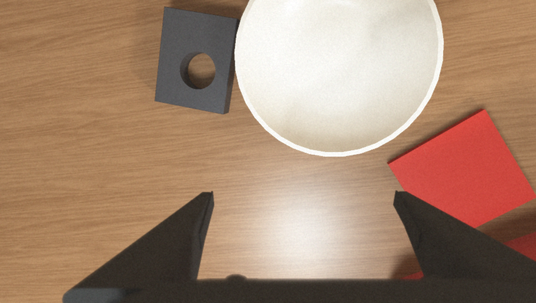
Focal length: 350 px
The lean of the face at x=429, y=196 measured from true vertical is 90°.
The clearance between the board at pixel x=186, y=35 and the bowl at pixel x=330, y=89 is 12 mm.
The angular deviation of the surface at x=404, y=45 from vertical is 52°.
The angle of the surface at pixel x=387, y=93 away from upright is 53°.
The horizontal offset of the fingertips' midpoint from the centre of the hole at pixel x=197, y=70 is 96 mm.
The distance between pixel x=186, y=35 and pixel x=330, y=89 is 110 mm.
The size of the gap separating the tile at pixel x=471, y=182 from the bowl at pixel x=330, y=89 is 30 mm.
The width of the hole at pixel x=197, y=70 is 27 mm.
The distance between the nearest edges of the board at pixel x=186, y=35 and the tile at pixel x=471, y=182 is 126 mm.
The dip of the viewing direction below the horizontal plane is 76°.
